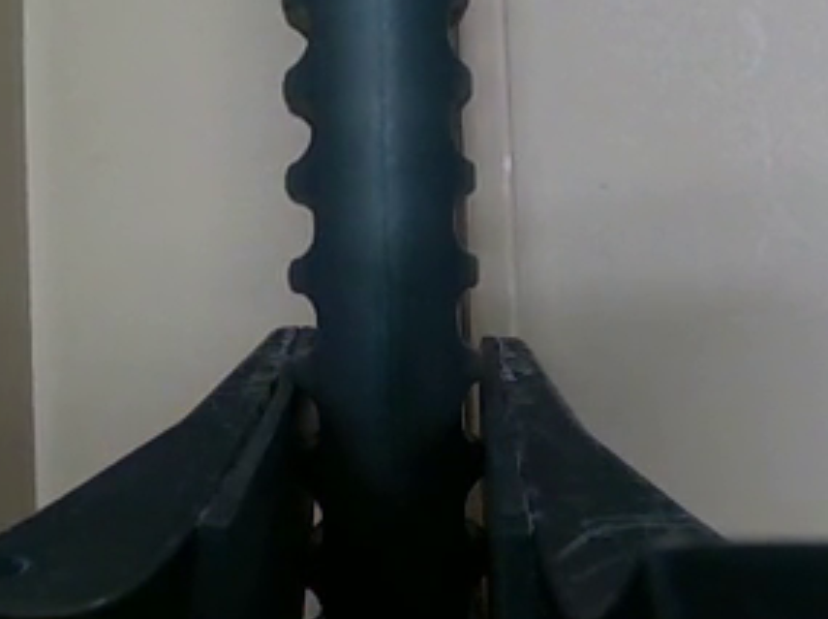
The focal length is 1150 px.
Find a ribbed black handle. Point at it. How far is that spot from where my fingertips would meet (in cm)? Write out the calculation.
Where the fingertips would meet: at (401, 360), depth: about 14.9 cm
Ribbed black handle: at (379, 88), depth: about 12.3 cm
Ahead = object depth - fingertip depth = 12.3 - 14.9 = -2.6 cm
Right of the fingertips: about -0.1 cm
Down from the fingertips: about -3.2 cm
Distance = sqrt(ahead^2 + right^2 + down^2) = sqrt((-2.6)^2 + (-0.1)^2 + (-3.2)^2) = 4.1 cm
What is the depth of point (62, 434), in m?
0.192
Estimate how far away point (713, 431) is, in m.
0.160
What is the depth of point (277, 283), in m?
0.184
